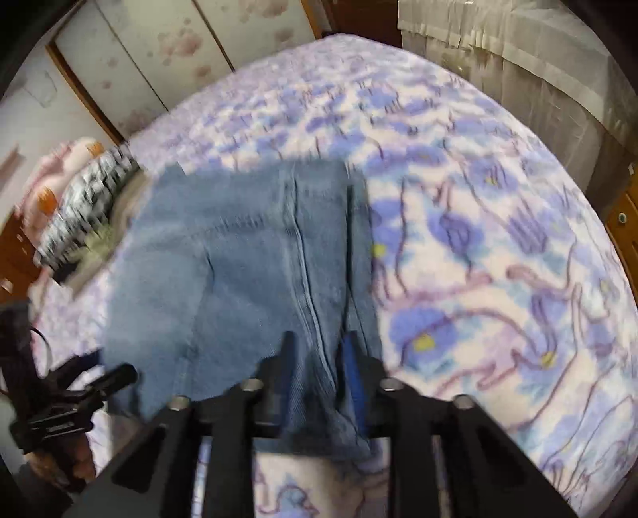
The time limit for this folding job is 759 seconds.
### At what distance from the camera does the jeans at (239, 259) appear?
Approx. 7 inches

### What's the depth of the surface at (159, 380) in this frame?
Approx. 6 inches

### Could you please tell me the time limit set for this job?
759 seconds

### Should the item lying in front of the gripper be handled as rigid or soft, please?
Soft

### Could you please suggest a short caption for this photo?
Folded denim on a floral bed

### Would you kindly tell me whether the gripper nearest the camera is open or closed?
The gripper is open, with a gap between its two fingertips.

### Please estimate how far the jeans at (239, 259) lies from the point at (478, 239).
Approx. 7 inches

### Has the point at (478, 239) got more than 10 inches of space between it and the camera? (Y/N)
N

